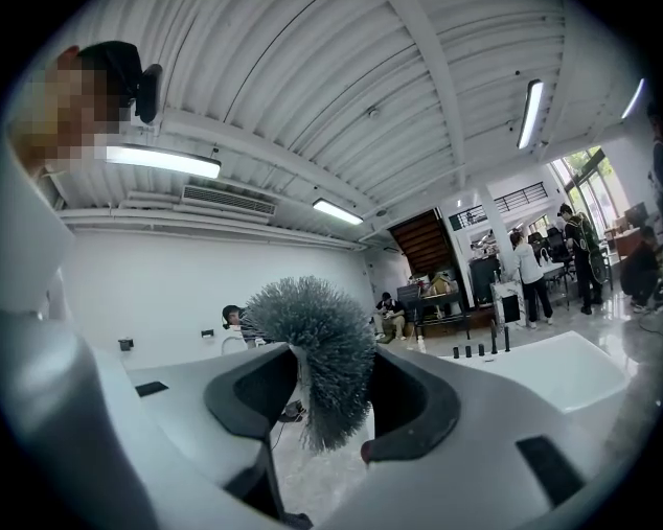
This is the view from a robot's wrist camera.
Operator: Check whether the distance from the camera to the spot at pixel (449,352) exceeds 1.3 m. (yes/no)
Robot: Yes
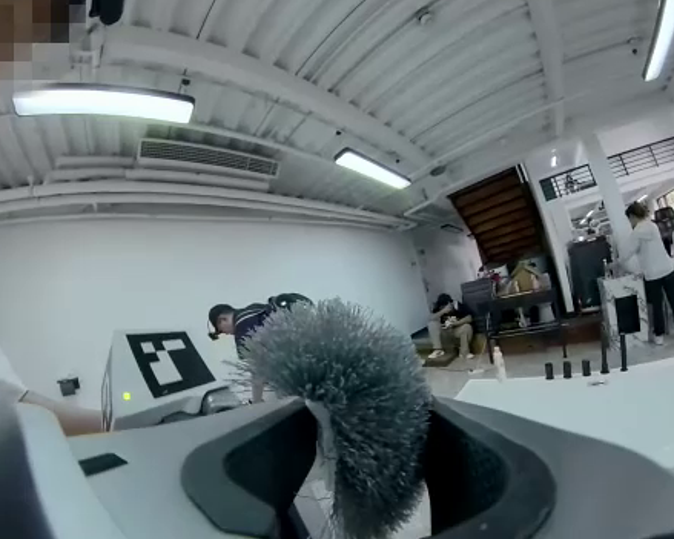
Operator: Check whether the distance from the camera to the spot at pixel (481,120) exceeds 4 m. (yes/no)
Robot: No
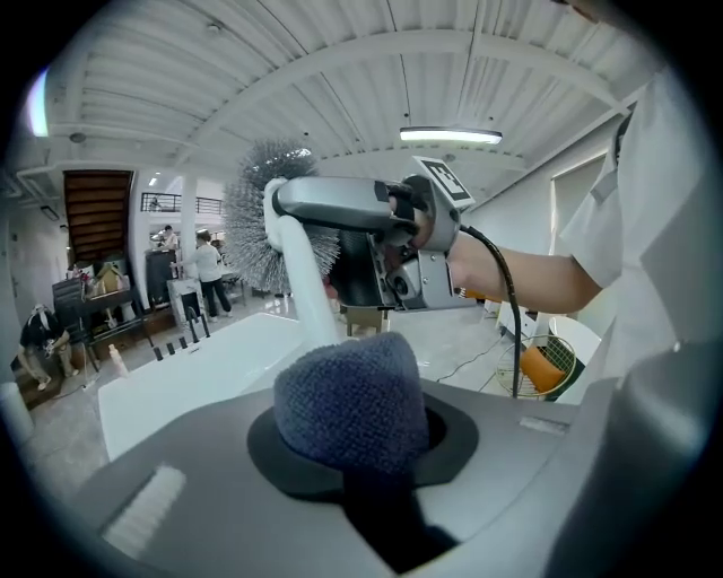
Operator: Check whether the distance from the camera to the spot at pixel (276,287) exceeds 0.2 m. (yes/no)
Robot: No
